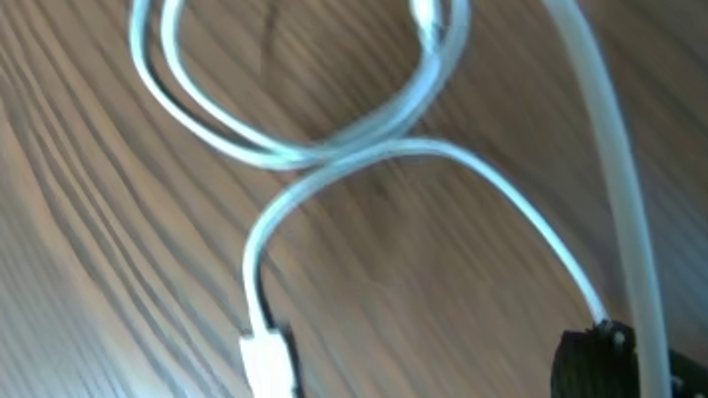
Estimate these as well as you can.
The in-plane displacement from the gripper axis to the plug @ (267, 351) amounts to 0.1 centimetres right and 8.2 centimetres down.
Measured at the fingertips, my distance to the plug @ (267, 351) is 11.7 centimetres.
